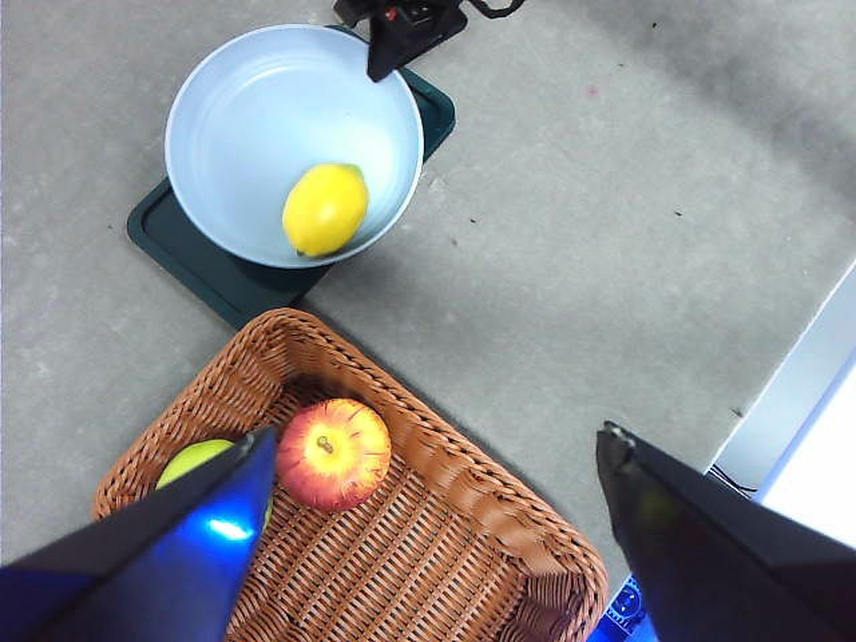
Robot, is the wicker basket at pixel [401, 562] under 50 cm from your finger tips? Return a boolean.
True
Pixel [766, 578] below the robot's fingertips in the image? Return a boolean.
True.
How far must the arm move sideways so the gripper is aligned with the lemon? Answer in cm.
It's 8.4 cm left.
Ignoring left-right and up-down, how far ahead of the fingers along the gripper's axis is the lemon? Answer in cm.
About 34.0 cm.
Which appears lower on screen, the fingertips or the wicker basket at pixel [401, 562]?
In the image, the wicker basket at pixel [401, 562] appears lower than the fingertips.
